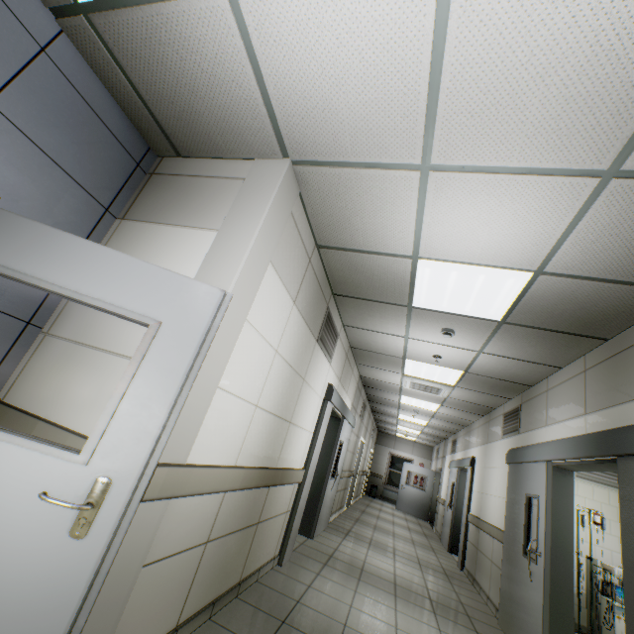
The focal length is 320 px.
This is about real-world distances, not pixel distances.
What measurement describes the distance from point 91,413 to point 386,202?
2.42 m

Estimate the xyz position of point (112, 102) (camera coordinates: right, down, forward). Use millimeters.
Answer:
(-1506, -1579, 2334)

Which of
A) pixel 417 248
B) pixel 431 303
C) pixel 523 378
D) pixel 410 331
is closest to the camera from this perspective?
pixel 417 248

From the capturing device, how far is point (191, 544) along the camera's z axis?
212cm

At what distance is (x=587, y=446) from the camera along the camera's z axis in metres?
3.04

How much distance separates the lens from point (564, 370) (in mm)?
4090

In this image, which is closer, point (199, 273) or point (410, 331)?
point (199, 273)

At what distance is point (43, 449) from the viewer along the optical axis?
131cm

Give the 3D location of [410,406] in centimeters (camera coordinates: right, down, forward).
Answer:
(272, 260, 920)

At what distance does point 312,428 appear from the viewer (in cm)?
450

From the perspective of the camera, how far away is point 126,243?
7.81 ft

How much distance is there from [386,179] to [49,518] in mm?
2572

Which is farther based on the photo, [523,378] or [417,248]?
[523,378]

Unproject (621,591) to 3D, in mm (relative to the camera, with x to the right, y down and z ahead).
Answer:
(4793, 4326, 4988)

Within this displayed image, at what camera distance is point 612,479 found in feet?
19.9

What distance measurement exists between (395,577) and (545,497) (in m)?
2.75

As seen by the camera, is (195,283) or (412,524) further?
(412,524)

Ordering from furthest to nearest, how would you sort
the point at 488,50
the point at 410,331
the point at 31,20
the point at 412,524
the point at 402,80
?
the point at 412,524, the point at 410,331, the point at 31,20, the point at 402,80, the point at 488,50

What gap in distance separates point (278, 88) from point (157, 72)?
841mm

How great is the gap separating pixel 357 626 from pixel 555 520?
2.53 meters

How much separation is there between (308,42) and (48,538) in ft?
8.28

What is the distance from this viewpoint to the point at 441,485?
1198cm

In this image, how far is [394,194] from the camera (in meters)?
2.37
